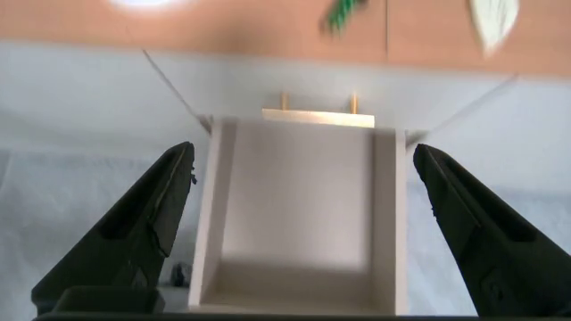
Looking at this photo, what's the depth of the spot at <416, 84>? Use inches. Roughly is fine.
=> 12 in
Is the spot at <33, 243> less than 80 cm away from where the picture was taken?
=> no
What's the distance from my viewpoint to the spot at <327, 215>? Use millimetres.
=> 603 mm
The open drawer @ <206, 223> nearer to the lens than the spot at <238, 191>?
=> yes
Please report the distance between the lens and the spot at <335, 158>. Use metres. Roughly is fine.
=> 0.62 m
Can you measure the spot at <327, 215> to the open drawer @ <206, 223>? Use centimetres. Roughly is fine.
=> 24 cm
